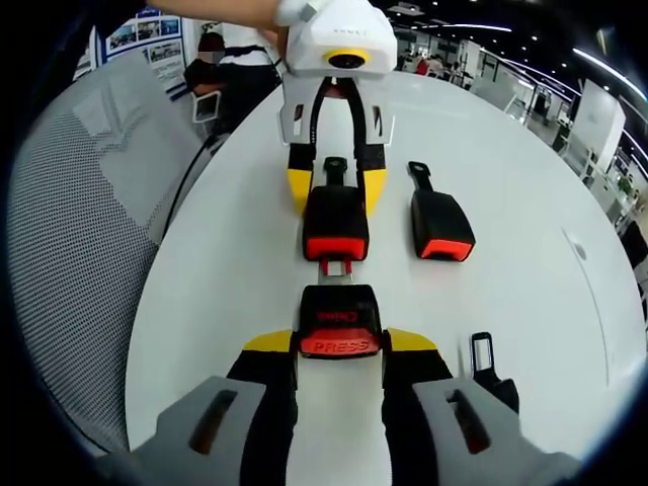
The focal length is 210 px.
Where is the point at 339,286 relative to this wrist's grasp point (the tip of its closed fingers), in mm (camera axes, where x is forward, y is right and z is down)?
(10, 2, -33)

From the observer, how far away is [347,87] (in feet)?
0.480

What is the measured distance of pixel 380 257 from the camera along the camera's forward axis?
178 millimetres

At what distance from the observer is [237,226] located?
7.79 inches

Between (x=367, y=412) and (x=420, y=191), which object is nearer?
(x=367, y=412)

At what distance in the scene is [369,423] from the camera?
0.319ft

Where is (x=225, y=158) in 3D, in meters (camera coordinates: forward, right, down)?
(0.286, -0.162, -0.127)

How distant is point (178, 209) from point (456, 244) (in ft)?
0.990

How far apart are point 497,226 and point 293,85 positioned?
0.867 feet

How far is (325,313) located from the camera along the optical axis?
0.391ft

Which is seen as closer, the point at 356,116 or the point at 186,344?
the point at 186,344

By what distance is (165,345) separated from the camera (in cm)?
11.9

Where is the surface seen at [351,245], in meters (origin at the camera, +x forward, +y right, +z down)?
(0.156, 0.016, 0.003)

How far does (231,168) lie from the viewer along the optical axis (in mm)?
266

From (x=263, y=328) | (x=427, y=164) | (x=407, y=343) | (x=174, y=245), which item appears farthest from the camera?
(x=427, y=164)

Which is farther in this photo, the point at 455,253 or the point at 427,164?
the point at 427,164

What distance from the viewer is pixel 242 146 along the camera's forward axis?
1.009 ft

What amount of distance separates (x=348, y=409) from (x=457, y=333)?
0.097m

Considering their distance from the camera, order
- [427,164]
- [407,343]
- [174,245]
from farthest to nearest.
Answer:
[427,164] → [174,245] → [407,343]

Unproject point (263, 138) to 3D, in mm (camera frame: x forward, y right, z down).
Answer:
(322, -113, -173)

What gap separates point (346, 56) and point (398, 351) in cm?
17.1

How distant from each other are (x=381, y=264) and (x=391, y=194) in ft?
0.307

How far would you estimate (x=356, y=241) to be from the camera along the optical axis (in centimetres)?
15.4

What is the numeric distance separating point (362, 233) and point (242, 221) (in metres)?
0.122

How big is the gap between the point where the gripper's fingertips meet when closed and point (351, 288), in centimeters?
3.4

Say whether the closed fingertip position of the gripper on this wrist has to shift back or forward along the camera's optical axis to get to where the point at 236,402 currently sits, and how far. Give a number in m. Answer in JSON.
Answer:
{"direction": "back", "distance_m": 0.077}

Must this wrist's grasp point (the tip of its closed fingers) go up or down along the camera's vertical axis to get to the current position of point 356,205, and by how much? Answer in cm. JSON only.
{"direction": "up", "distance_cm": 9.1}
